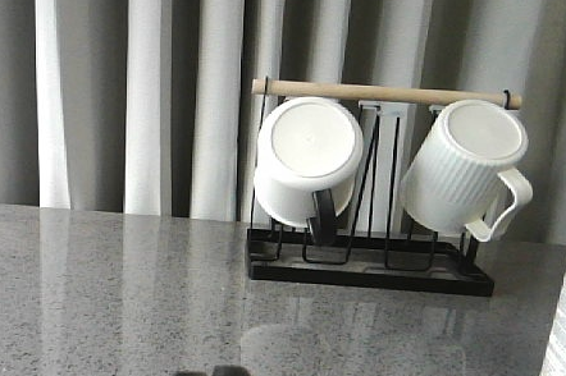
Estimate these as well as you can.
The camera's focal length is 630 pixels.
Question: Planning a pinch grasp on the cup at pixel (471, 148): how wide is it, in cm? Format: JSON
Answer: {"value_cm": 9.6}

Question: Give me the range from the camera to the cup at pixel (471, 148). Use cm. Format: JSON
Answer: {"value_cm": 51.4}

